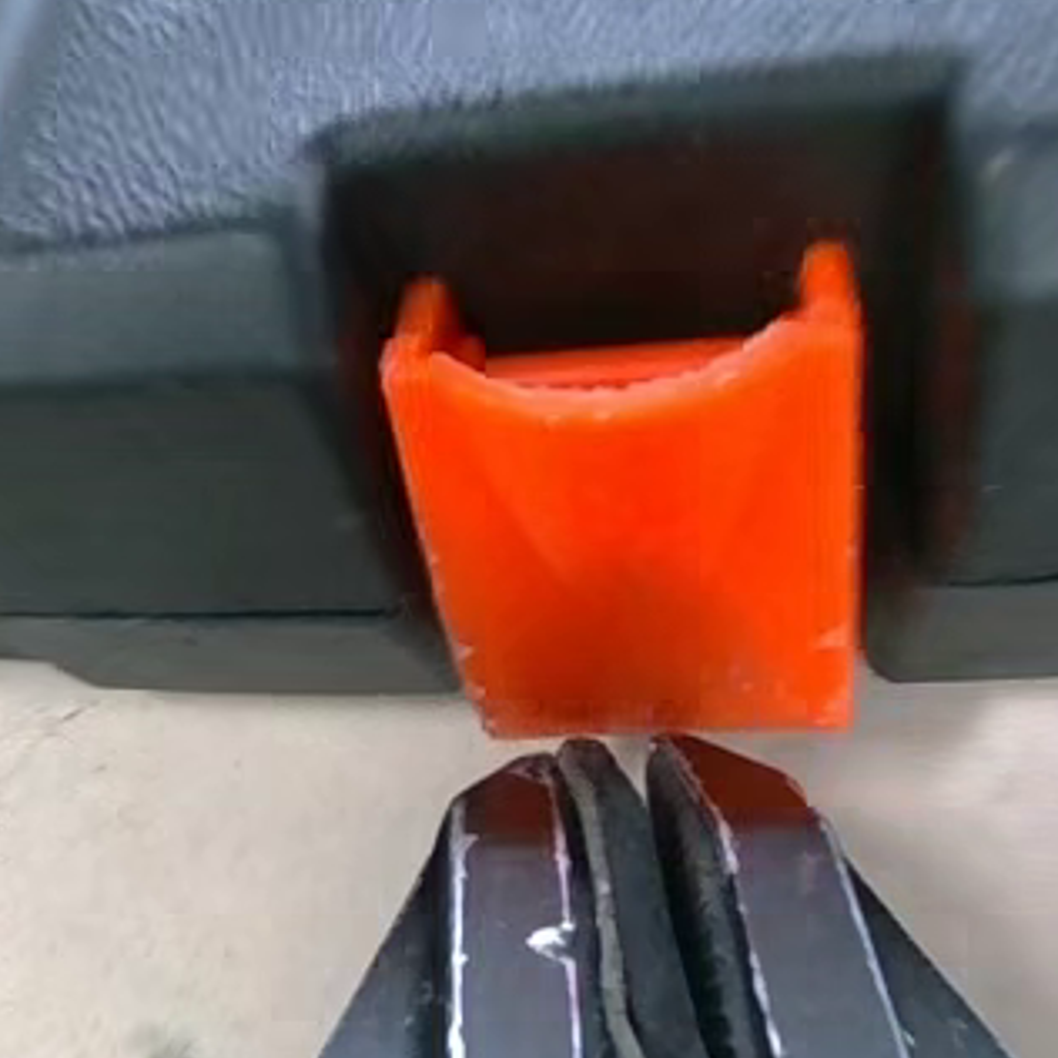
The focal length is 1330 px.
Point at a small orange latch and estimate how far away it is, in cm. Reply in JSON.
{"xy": [637, 513], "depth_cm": 7.4}
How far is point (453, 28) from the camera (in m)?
0.07
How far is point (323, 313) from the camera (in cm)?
7.0
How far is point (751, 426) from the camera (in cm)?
6.9
